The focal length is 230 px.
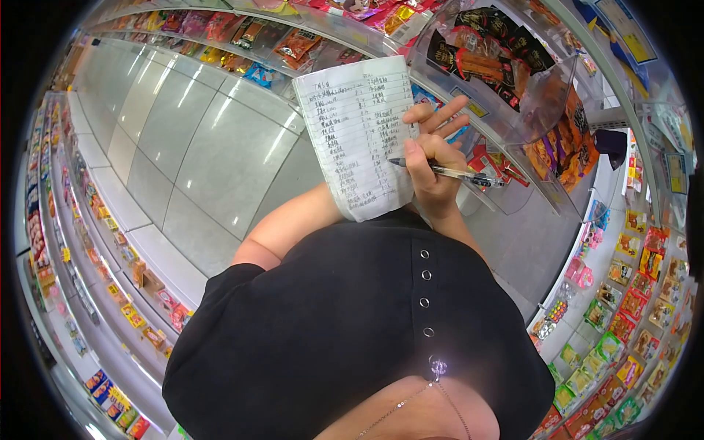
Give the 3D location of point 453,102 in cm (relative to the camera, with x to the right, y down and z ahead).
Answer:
(11.4, -14.8, 22.6)

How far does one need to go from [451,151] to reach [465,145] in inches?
20.16

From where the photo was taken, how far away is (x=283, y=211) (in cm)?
30.7

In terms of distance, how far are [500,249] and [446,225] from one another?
51.45 inches

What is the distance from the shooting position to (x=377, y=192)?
28.0 centimetres

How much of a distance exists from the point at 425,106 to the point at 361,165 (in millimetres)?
110

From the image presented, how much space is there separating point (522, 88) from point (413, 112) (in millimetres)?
332

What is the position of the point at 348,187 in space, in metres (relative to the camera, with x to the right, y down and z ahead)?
(-0.012, -0.045, 0.266)

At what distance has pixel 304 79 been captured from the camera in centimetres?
19.1

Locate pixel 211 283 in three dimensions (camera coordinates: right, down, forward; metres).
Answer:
(-0.177, 0.070, 0.221)

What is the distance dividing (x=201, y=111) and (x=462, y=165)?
1.639 metres

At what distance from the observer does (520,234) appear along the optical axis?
1245mm

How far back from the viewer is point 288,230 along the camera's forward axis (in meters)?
0.297

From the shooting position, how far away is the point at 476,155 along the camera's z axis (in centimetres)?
62.0

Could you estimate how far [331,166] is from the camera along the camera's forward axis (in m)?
0.250

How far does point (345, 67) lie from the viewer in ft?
0.656

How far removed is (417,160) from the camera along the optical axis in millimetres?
222

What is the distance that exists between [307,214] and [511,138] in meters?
0.425
